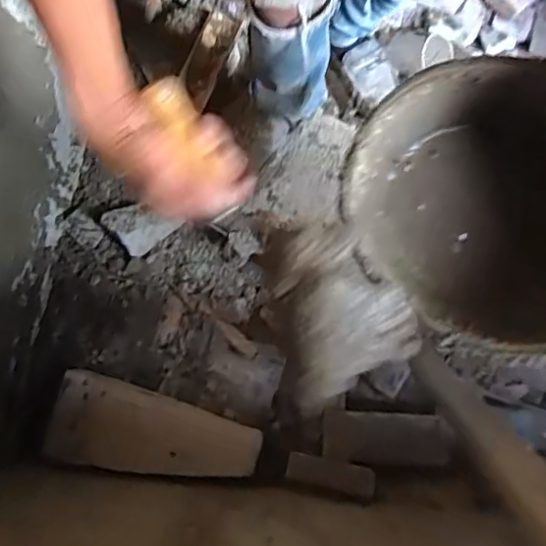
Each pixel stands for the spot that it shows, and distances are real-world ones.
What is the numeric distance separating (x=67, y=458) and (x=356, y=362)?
2.114ft

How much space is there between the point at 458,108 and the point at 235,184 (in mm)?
264

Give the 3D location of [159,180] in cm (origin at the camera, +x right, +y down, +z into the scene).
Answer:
(-9.0, -7.6, 41.9)

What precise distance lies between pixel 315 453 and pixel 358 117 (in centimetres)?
63.0

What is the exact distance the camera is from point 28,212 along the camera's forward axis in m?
0.87

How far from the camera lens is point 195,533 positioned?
2.495ft

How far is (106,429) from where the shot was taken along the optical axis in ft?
3.05

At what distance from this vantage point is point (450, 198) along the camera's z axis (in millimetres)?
572

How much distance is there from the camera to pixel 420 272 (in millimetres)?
567

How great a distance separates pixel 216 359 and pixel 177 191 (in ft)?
2.02

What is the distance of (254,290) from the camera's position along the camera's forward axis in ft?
3.50

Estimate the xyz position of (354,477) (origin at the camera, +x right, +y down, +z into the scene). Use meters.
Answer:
(0.121, 0.301, 0.957)

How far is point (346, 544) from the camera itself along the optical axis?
0.83 meters

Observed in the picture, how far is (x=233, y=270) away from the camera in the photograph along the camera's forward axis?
1.07 m

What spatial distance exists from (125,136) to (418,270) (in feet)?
1.04

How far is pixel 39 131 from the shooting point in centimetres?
84.2

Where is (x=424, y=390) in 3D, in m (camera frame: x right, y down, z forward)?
(0.261, 0.188, 1.059)
